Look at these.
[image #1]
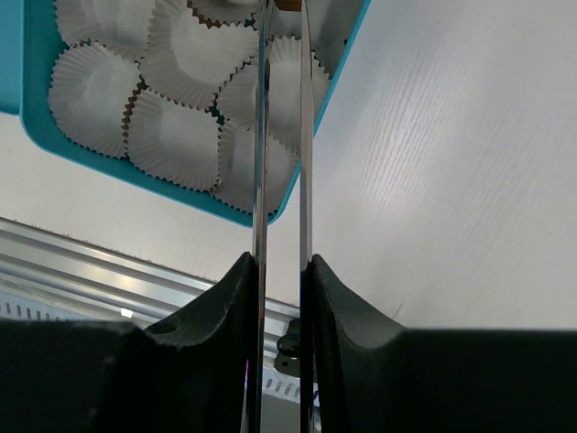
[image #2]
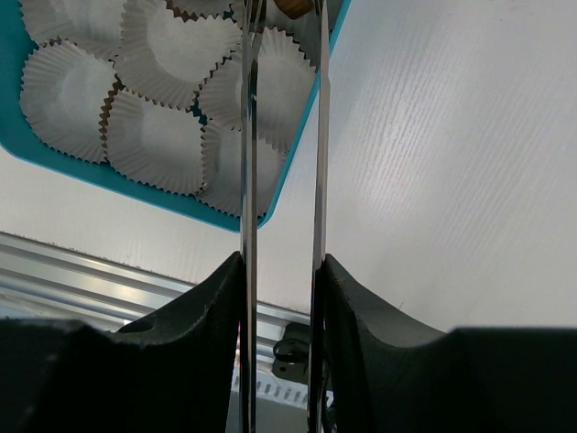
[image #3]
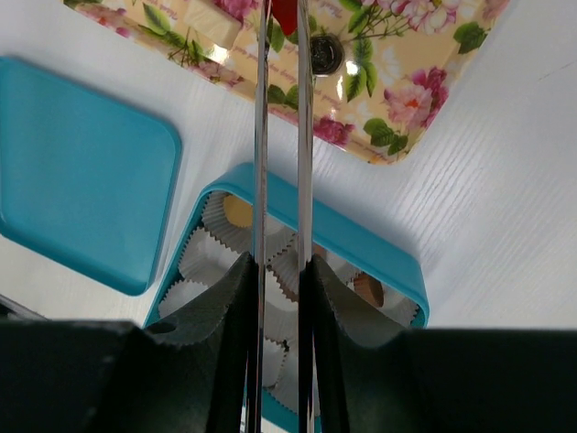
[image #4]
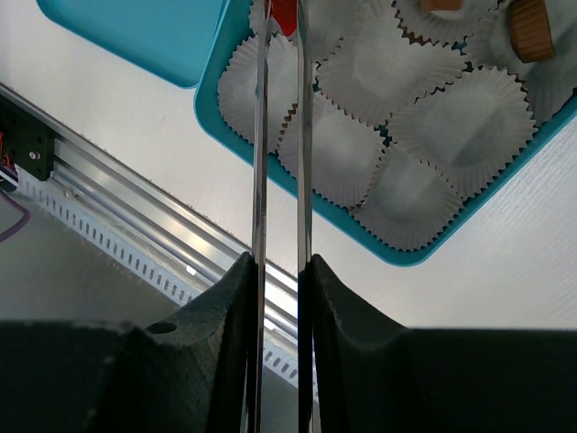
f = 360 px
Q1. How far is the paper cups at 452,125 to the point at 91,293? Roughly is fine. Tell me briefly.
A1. Looks like 49 cm.

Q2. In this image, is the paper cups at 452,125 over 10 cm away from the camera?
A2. yes

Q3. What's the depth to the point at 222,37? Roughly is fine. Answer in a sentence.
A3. The camera is 22 cm from the point at 222,37.

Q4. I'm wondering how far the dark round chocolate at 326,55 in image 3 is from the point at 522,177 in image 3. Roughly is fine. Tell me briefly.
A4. approx 16 cm

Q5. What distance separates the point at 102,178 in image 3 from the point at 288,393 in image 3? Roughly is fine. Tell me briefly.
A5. Just about 26 cm.

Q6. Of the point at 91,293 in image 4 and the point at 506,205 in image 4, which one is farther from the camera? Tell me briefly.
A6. Looks like the point at 91,293 in image 4.

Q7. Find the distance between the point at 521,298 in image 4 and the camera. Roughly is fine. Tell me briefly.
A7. About 26 cm.

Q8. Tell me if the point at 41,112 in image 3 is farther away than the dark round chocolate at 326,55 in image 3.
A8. yes

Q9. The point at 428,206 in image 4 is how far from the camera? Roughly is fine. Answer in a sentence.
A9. It's 23 cm away.

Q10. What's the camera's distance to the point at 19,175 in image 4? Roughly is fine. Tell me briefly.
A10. Approximately 45 cm.

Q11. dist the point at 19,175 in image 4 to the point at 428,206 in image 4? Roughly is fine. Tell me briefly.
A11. 48 cm or so.

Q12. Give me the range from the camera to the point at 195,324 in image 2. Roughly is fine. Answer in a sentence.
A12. It's 7 cm away.

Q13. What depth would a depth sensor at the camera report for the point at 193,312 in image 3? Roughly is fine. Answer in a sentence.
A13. Its depth is about 8 cm.

